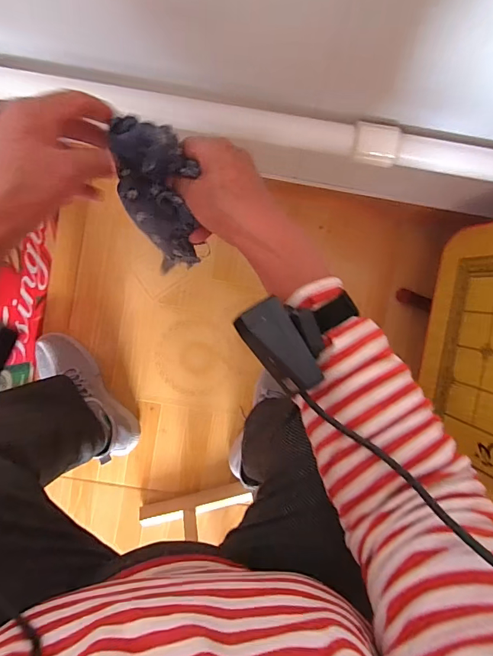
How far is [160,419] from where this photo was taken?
31.31 inches

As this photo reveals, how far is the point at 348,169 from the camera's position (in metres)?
0.615

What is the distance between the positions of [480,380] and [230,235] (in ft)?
1.322

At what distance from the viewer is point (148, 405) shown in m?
0.794

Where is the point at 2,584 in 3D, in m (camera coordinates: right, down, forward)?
(-0.215, 0.227, 0.368)

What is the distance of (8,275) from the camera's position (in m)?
0.663

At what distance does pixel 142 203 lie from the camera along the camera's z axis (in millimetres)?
370

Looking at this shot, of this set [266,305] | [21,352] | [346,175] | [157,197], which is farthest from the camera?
[21,352]

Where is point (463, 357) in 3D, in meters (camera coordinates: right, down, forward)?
(0.302, 0.041, 0.558)

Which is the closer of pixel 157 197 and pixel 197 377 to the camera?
pixel 157 197

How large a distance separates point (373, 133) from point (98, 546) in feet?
1.797

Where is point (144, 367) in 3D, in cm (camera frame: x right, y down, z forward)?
(-19.6, 7.5, 79.2)

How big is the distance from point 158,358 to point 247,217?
53.6 cm

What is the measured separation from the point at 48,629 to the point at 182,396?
55.0 centimetres

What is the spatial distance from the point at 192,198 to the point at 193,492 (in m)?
0.631

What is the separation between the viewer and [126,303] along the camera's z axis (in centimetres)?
78.7

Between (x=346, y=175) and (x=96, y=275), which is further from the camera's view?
(x=96, y=275)

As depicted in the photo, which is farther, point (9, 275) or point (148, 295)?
point (148, 295)

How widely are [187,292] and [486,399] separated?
52.0 cm

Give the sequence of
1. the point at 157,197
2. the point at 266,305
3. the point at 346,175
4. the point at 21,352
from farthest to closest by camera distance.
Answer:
the point at 21,352
the point at 346,175
the point at 157,197
the point at 266,305

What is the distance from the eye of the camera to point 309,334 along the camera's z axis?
0.283m

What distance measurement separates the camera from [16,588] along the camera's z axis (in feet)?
1.241

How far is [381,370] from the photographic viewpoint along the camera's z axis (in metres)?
0.293
